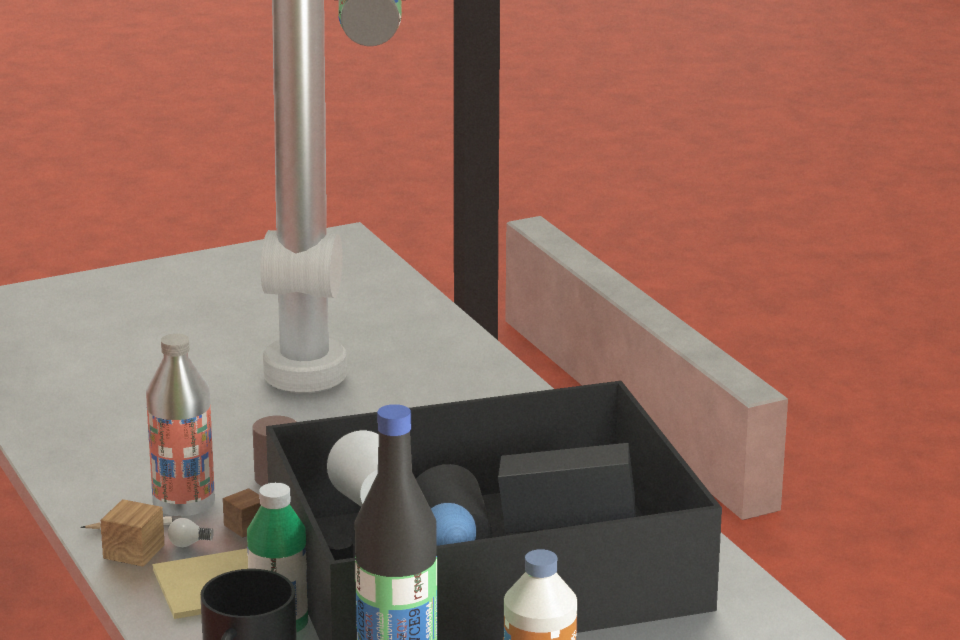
<question>Tell me the distance from the camera to the bulb @ (x=187, y=532).</question>
<answer>2.51 m</answer>
<question>Do you know how wide the box @ (x=566, y=487) is?</question>
<answer>0.08 m</answer>
<question>wondering how long the bottle @ (x=180, y=432) is</question>
<answer>0.20 m</answer>
<question>What is the maximum extent of the box @ (x=566, y=487)?</question>
<answer>0.14 m</answer>
